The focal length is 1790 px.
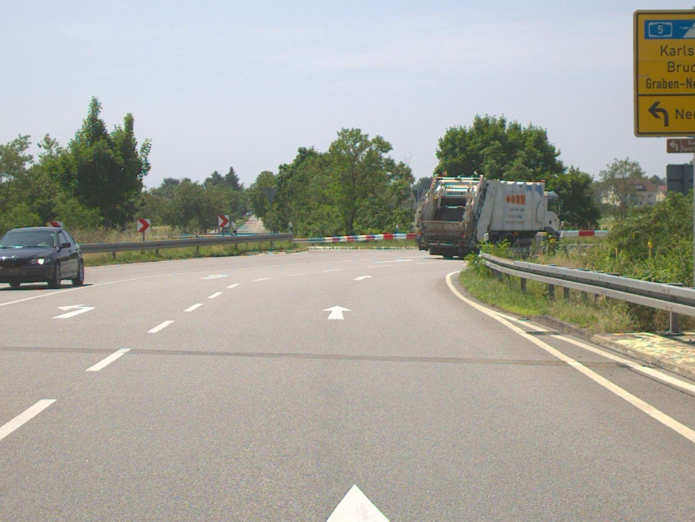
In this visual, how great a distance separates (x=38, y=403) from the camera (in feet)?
46.9

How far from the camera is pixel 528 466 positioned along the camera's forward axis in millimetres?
10904

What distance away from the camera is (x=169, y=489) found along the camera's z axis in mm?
9856

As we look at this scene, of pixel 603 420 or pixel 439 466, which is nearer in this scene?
pixel 439 466

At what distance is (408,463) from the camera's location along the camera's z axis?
10.9 metres

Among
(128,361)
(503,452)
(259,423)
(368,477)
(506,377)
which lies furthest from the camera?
(128,361)

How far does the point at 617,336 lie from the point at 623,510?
1288 cm

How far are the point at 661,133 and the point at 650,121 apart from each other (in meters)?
0.51

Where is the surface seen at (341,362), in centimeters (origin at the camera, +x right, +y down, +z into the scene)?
(-6, 104, 1858)

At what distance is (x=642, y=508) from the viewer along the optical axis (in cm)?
936

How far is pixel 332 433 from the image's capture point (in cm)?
1246

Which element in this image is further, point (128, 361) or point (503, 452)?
point (128, 361)

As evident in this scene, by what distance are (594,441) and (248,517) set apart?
149 inches

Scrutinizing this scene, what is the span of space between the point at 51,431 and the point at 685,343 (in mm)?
10080

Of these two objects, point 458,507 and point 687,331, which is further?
point 687,331

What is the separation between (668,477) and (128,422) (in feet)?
14.0

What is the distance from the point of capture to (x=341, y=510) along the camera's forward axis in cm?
920

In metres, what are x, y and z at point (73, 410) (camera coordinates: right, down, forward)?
(-2.11, 1.14, 13.82)

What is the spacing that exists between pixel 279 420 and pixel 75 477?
3020mm

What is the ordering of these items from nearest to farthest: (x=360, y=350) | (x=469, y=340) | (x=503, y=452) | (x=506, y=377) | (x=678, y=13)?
(x=503, y=452), (x=506, y=377), (x=360, y=350), (x=469, y=340), (x=678, y=13)

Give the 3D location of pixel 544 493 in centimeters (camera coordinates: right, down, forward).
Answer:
(109, 127, 987)

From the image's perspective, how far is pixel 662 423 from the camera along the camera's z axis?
43.7 feet

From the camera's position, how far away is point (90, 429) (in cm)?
1267
